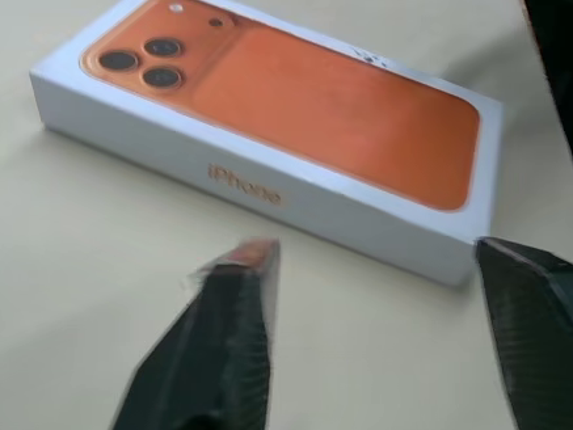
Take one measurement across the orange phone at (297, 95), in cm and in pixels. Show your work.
Actual size ≈ 16.1 cm
Endpoints: (115, 27), (472, 162)
Size in the image = √((472 − 115)² + (162 − 27)²) = 382 px
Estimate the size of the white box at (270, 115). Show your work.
Actual size ≈ 18.1 cm
Endpoints: (72, 38), (491, 201)
Size in the image = √((491 − 72)² + (201 − 38)²) = 450 px
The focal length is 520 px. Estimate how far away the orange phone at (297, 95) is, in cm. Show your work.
Distance = focal length × actual size ÷ size in the image = 520 × 16.1 ÷ 382 = 21.9 cm
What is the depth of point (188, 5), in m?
0.239
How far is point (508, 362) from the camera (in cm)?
8.8
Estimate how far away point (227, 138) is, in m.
0.191
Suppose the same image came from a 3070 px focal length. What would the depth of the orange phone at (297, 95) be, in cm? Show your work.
Distance = focal length × actual size ÷ size in the image = 3070 × 16.1 ÷ 382 = 129.4 cm
